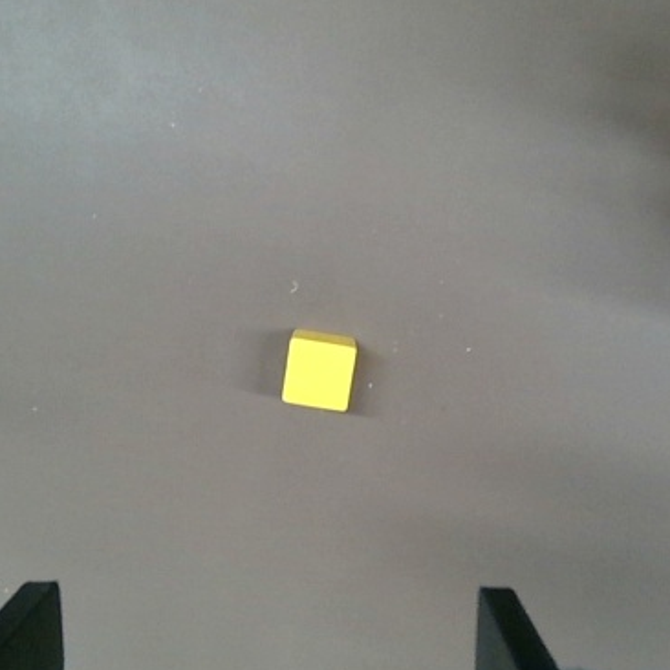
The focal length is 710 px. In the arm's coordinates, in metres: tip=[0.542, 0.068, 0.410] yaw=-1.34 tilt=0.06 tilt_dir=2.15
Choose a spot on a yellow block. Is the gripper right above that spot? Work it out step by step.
Yellow block: at (321, 361)
Where the gripper would land: (333, 356)
Gap right in the picture ≈ -0.009 m
Gap up in the picture ≈ -0.004 m
Picture right, in the arm's axes = (cos(yaw), sin(yaw)) = (cos(-1.34), sin(-1.34)) = (0.229, -0.973)
Picture up, in the arm's axes = (-sin(yaw), cos(yaw)) = (0.973, 0.229)
Move = gap right × picture right + gap up × picture up = -0.009 × (0.229, -0.973) + (-0.004) × (0.973, 0.229) = (-0.006, 0.008) m
New position = tip + move = (0.542, 0.068) + (-0.006, 0.008) = (0.536, 0.076) m
Distance to move = √((-0.006)² + 0.008²) = 0.010 m
Lined up (within 0.02 m)? 0.010 < 0.02, so yes
